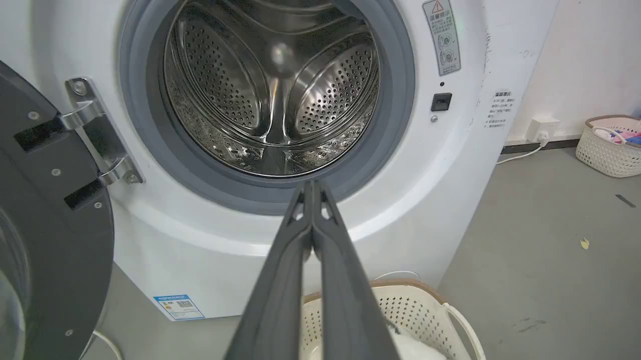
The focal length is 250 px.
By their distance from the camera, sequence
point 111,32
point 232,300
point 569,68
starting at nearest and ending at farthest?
point 111,32 < point 232,300 < point 569,68

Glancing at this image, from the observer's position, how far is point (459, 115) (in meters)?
0.305

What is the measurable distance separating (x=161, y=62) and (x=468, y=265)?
778 millimetres

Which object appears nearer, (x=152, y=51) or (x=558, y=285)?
(x=152, y=51)

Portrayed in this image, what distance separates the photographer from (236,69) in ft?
2.000

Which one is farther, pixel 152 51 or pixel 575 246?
pixel 575 246

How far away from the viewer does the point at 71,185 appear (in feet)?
0.821

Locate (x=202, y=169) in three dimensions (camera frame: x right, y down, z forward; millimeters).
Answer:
(-169, -8, 364)

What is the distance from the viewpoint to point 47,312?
24.5 centimetres

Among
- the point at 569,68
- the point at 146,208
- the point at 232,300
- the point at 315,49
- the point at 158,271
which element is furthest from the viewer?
the point at 569,68

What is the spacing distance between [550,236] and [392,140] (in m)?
0.724

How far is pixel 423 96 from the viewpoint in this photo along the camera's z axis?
0.959 ft

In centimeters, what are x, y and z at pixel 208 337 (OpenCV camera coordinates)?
(-24.0, 36.6, 53.6)

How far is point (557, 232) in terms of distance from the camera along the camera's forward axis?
686 millimetres

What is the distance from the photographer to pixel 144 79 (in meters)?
0.256

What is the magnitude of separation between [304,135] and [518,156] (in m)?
0.922

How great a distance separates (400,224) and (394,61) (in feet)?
0.824

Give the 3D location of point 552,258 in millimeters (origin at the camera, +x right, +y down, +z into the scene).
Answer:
(646, 228, 625)

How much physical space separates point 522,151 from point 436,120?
39.10 inches

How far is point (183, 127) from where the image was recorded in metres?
0.377

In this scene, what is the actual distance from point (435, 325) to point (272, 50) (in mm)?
692

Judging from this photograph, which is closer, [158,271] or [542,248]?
[158,271]

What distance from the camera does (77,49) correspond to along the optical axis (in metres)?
0.235
